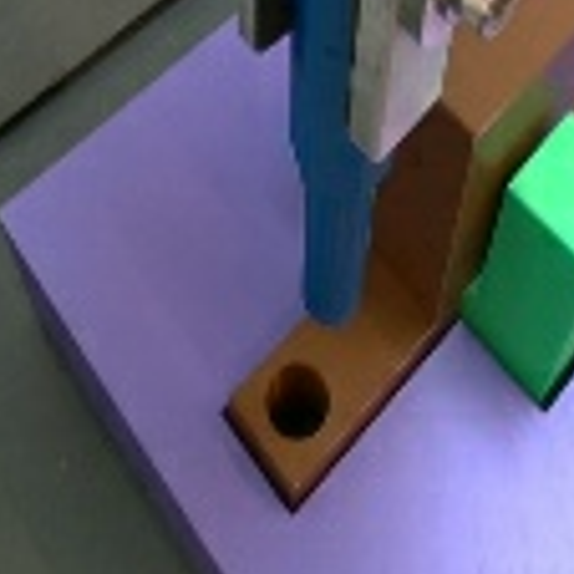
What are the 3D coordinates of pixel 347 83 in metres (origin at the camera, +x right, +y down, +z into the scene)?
(0.011, -0.027, 0.141)

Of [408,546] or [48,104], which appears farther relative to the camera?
[48,104]

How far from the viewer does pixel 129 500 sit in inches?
11.70

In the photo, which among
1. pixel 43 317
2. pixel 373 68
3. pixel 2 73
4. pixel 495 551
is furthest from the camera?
pixel 2 73

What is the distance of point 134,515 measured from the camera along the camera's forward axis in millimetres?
295

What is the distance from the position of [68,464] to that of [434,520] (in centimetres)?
14.1

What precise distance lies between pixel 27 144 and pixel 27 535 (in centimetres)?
14.0

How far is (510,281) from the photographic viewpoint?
236 mm

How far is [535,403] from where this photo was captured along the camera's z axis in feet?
0.83

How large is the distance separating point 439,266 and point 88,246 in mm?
121

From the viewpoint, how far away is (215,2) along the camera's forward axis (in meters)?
0.40

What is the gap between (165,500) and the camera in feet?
0.85

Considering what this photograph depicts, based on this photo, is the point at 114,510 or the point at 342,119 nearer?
the point at 342,119

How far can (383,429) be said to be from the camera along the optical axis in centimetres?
24.9

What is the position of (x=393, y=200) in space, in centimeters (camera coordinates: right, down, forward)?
(3.2, -1.9, 23.6)

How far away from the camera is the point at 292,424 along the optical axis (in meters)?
0.27

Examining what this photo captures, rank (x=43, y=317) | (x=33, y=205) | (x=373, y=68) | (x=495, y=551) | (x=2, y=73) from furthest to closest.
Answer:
(x=2, y=73) > (x=43, y=317) > (x=33, y=205) > (x=495, y=551) > (x=373, y=68)

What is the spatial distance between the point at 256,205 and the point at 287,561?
0.313ft

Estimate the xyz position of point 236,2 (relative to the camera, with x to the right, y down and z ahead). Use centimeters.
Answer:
(-2.6, -11.0, 40.3)

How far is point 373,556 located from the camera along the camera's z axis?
0.767ft

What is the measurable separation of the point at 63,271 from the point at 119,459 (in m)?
0.06

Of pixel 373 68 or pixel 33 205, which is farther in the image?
pixel 33 205

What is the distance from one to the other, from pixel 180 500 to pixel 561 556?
11.2 cm
